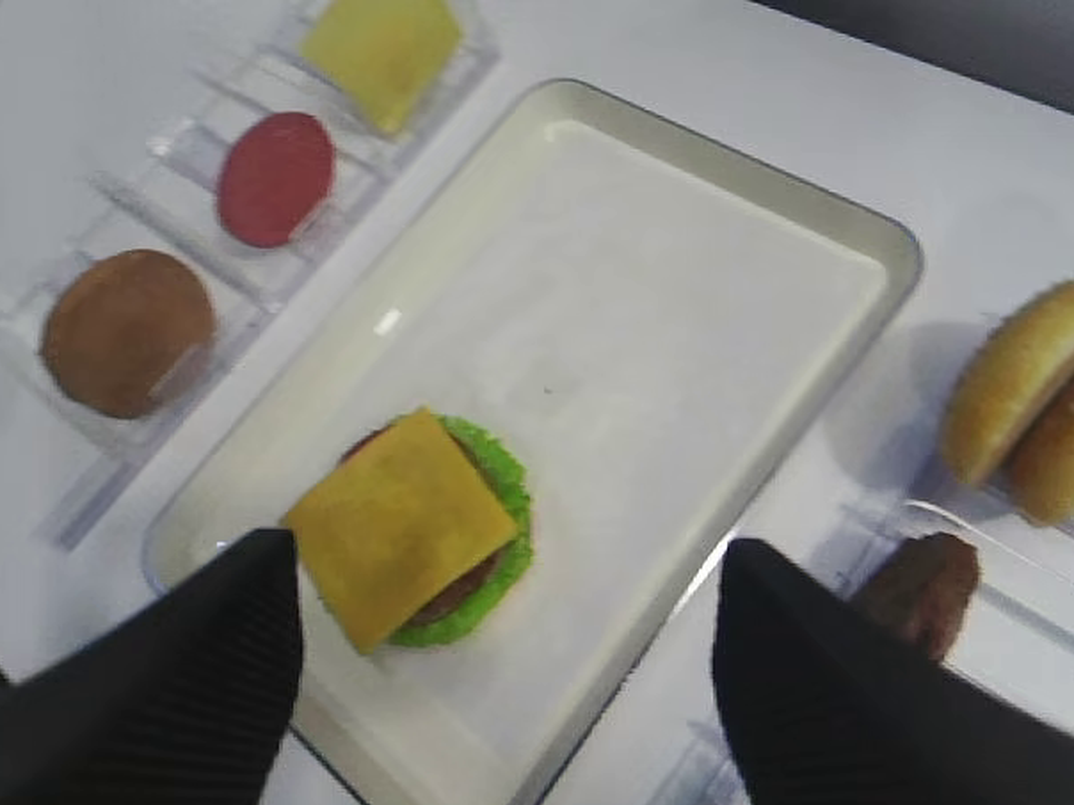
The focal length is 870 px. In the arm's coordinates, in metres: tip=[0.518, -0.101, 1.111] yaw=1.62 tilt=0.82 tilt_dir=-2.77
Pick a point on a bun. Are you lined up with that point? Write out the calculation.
Bun: at (1035, 350)
Going straight down, the gripper lands at: (733, 701)
Gap right in the picture ≈ 0.123 m
Gap up in the picture ≈ 0.109 m
Picture right, in the arm's axes = (cos(yaw), sin(yaw)) = (cos(1.62), sin(1.62)) = (-0.049, 0.999)
Picture up, in the arm's axes = (-sin(yaw), cos(yaw)) = (-0.999, -0.049)
Move = gap right · picture right + gap up · picture up = 0.123 · (-0.049, 0.999) + 0.109 · (-0.999, -0.049) = (-0.115, 0.118) m
New position = tip + move = (0.518, -0.101) + (-0.115, 0.118) = (0.403, 0.017) m
Length of the move = √((-0.115)² + 0.118²) = 0.165 m
Lined up (within 0.02 m)? 0.165 ≥ 0.02, so no
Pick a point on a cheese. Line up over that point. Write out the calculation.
Cheese: at (406, 516)
Going straight down, the gripper lands at: (733, 701)
Gap right in the picture ≈ -0.136 m
Gap up in the picture ≈ 0.082 m
Picture right, in the arm's axes = (cos(yaw), sin(yaw)) = (cos(1.62), sin(1.62)) = (-0.049, 0.999)
Picture up, in the arm's axes = (-sin(yaw), cos(yaw)) = (-0.999, -0.049)
Move = gap right · picture right + gap up · picture up = -0.136 · (-0.049, 0.999) + 0.082 · (-0.999, -0.049) = (-0.075, -0.140) m
New position = tip + move = (0.518, -0.101) + (-0.075, -0.140) = (0.443, -0.241) m
Length of the move = √((-0.075)² + (-0.140)²) = 0.159 m
Lined up already (within 0.02 m)? 0.159 ≥ 0.02, so no
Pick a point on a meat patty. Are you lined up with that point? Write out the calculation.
Meat patty: at (916, 596)
Going straight down, the gripper lands at: (733, 701)
Gap right in the picture ≈ 0.074 m
Gap up in the picture ≈ 0.030 m
Picture right, in the arm's axes = (cos(yaw), sin(yaw)) = (cos(1.62), sin(1.62)) = (-0.049, 0.999)
Picture up, in the arm's axes = (-sin(yaw), cos(yaw)) = (-0.999, -0.049)
Move = gap right · picture right + gap up · picture up = 0.074 · (-0.049, 0.999) + 0.030 · (-0.999, -0.049) = (-0.034, 0.072) m
New position = tip + move = (0.518, -0.101) + (-0.034, 0.072) = (0.484, -0.029) m
Length of the move = √((-0.034)² + 0.072²) = 0.080 m
Lined up (within 0.02 m)? 0.080 ≥ 0.02, so no
